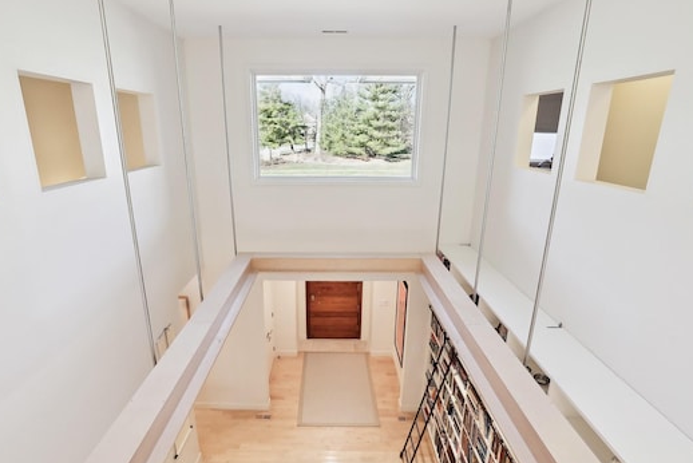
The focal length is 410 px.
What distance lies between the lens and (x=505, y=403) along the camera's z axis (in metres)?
2.23

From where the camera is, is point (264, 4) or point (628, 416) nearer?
point (628, 416)

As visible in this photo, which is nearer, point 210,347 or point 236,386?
point 210,347

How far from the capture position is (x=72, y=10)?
268cm

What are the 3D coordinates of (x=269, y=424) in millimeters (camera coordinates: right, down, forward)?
(-1161, 2901, 5955)

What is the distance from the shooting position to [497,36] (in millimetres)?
4655

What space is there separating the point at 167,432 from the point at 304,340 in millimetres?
6423

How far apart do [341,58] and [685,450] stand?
4.47m

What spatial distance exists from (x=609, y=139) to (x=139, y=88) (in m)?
4.20

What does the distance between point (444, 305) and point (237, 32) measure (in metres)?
3.57

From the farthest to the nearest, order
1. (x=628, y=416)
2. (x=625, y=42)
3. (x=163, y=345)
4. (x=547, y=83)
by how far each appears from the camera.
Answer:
(x=163, y=345) > (x=547, y=83) > (x=625, y=42) > (x=628, y=416)

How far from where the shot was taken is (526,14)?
12.2ft

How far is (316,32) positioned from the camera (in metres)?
4.48

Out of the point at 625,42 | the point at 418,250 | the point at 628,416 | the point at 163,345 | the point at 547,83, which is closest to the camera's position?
the point at 628,416

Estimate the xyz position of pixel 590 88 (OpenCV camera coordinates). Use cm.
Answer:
(165, -96, 290)

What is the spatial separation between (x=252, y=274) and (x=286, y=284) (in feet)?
10.4

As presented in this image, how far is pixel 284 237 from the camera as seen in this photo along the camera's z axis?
5.26 m

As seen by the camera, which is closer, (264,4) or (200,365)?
(200,365)

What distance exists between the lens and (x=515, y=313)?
11.0ft

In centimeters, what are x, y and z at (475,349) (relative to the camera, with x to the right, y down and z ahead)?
(83, 77, 268)

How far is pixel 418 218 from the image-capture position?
5.30 m

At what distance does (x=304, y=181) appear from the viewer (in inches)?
202

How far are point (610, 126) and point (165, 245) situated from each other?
171 inches
